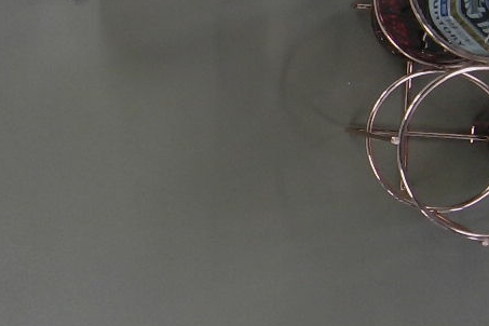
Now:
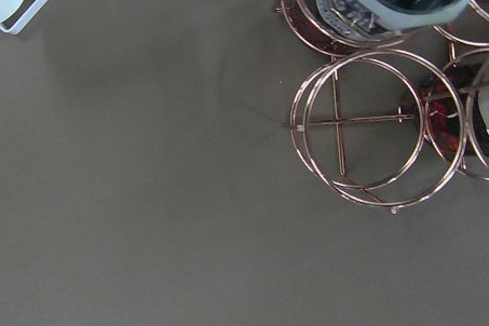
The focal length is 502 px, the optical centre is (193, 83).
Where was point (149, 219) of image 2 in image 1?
[189, 210]
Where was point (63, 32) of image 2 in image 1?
[121, 0]
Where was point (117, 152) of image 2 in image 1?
[163, 135]
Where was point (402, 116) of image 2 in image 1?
[474, 136]
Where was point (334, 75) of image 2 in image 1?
[407, 83]
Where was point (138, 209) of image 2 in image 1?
[179, 198]
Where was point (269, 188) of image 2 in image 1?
[321, 194]
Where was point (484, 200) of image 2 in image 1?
out of view
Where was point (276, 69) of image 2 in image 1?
[346, 69]
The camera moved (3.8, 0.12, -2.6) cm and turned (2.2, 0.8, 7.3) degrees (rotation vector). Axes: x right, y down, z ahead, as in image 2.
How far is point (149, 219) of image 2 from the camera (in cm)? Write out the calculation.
Same point in image 1: (189, 210)
Lens distortion: small
Corrected for the turn = (189, 210) rotated by (-2.2, -0.8, -7.3) degrees = (200, 231)
Shift in x = 200 - 149 = 51 px
Pixels from centre = 200 - 193 = 7 px
Depth = (focal length * move right - pixels from centre * move ahead) / shift = (502 * 3.8 - 7 * (-2.6)) / 51 = (1907.6 - (-18.2)) / 51 = 1925.8 / 51 = 37.8 cm
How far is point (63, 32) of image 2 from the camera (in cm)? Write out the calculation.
Same point in image 1: (121, 0)
Lens distortion: small
Corrected for the turn = (121, 0) rotated by (-2.2, -0.8, -7.3) degrees = (106, 30)
Shift in x = 106 - 63 = 43 px
Pixels from centre = 106 - 193 = -87 px
Depth = (focal length * move right - pixels from centre * move ahead) / shift = (502 * 3.8 - (-87) * (-2.6)) / 43 = (1907.6 - 226.2) / 43 = 1681.4 / 43 = 39.1 cm
